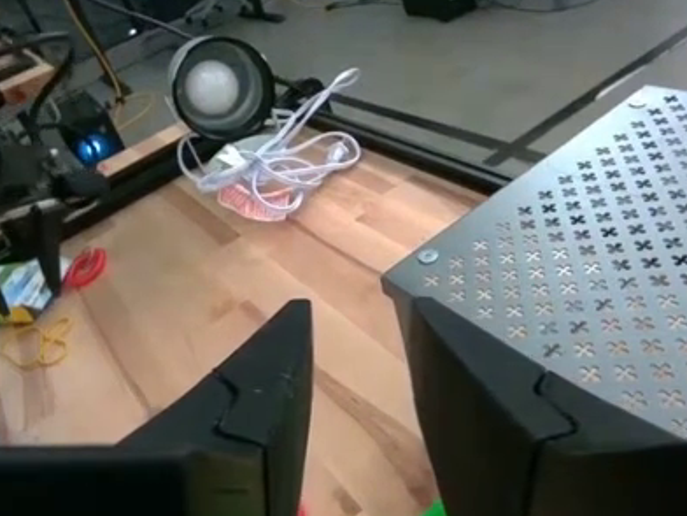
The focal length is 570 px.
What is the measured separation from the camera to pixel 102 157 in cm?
222.5

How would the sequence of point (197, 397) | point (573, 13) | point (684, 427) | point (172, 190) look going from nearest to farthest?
1. point (197, 397)
2. point (684, 427)
3. point (172, 190)
4. point (573, 13)

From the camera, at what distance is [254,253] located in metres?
0.567

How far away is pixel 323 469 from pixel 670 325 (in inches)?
8.93

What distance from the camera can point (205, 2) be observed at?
4.674 m

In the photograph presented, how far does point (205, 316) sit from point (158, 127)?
281.2 cm

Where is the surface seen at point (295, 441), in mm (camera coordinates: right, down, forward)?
(-7, 25, 79)

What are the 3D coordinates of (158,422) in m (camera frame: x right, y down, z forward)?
(-0.021, 0.018, 0.063)

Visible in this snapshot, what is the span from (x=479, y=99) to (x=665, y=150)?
2.437 m

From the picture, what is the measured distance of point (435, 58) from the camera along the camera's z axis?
10.056 ft

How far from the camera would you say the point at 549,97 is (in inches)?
96.78

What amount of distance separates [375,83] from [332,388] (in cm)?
280.8

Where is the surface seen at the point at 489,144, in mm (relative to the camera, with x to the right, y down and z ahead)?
(576, -450, 2280)

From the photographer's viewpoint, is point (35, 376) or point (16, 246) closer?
point (35, 376)

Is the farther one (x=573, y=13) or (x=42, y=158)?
(x=573, y=13)

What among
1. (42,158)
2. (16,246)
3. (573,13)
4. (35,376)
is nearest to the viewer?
(42,158)

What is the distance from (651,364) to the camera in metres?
0.216

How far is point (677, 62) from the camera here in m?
2.403

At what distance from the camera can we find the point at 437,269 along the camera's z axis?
284 millimetres

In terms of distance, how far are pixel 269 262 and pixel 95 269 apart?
209 mm

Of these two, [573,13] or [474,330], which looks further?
[573,13]

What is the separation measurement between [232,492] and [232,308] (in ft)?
1.561

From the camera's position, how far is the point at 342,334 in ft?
1.486
